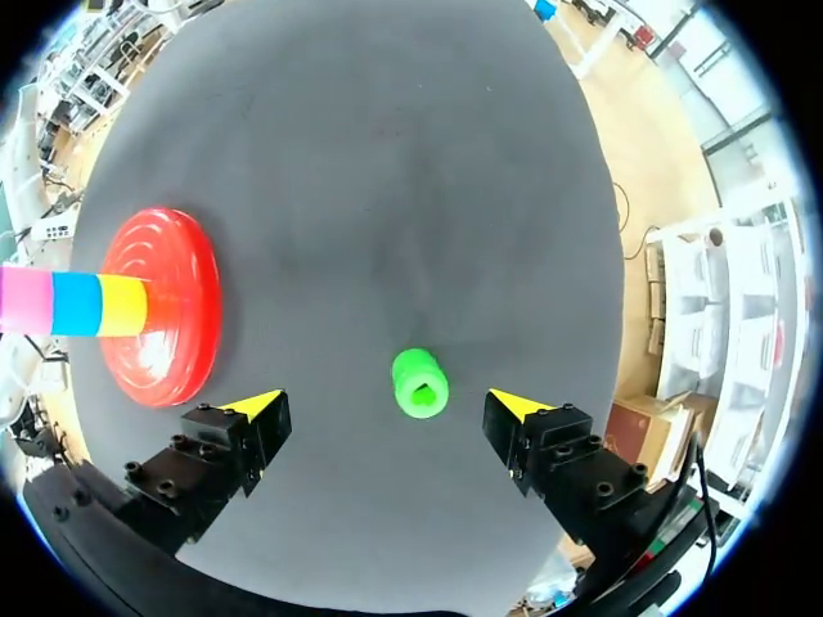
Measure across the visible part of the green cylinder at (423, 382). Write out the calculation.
Physical span ≈ 2.4 cm
Endpoints: (393, 387), (445, 379)
Apparent span = √((445 - 393)² + (387 - 379)²) = 53 px
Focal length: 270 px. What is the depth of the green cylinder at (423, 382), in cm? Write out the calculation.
Depth = focal length · physical span / apparent span = 270 · 2.4 / 53 = 12.2 cm
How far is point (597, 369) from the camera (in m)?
0.164
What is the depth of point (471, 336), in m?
0.168
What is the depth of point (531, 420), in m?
0.079
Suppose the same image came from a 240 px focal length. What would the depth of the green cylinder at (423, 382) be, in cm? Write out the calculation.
Depth = focal length · physical span / apparent span = 240 · 2.4 / 53 = 10.9 cm
